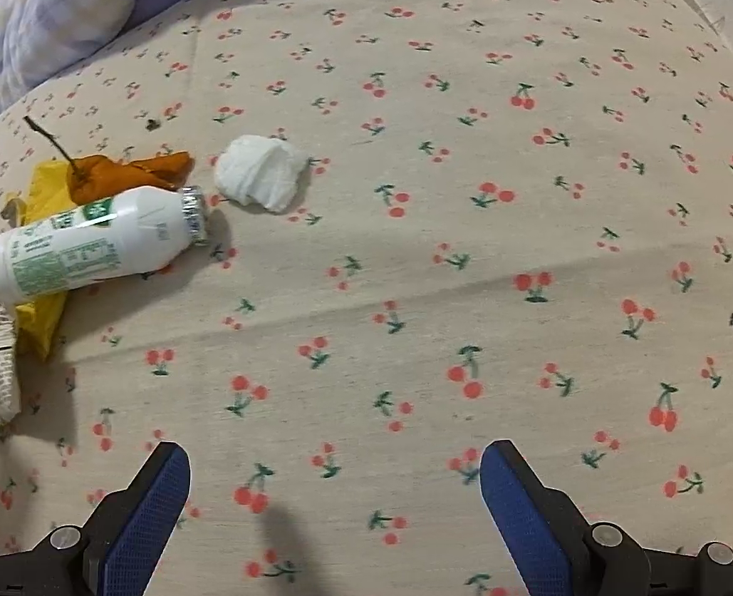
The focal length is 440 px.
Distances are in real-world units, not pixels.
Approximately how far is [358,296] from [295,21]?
206 millimetres

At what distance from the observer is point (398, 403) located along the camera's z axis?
0.149 meters

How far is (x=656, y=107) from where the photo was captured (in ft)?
0.602

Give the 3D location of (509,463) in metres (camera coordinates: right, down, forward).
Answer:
(0.035, 0.039, 0.097)

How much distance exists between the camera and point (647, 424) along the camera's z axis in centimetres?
13.0

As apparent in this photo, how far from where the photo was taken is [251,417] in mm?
153

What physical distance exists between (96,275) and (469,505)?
172 mm

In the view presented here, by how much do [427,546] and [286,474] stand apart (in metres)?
0.055

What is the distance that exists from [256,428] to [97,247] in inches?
3.88

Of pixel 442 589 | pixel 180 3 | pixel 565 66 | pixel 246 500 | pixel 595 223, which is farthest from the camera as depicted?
pixel 180 3

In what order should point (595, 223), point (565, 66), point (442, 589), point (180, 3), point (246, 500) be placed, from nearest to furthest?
point (442, 589) → point (246, 500) → point (595, 223) → point (565, 66) → point (180, 3)

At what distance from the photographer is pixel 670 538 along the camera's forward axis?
0.364ft

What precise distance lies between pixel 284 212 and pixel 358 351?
0.071 m

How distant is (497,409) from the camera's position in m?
0.143

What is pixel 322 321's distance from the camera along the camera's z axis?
6.49 inches

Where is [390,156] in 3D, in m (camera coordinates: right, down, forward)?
(0.011, -0.064, 0.192)

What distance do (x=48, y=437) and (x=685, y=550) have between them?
0.277m

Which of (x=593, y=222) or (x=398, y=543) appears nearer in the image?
(x=398, y=543)

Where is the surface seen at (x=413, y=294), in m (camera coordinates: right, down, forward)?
(0.018, -0.001, 0.164)

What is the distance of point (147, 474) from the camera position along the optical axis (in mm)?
88

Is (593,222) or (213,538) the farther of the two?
(593,222)

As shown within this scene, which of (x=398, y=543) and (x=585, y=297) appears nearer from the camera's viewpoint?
(x=398, y=543)

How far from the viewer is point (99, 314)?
18.3cm
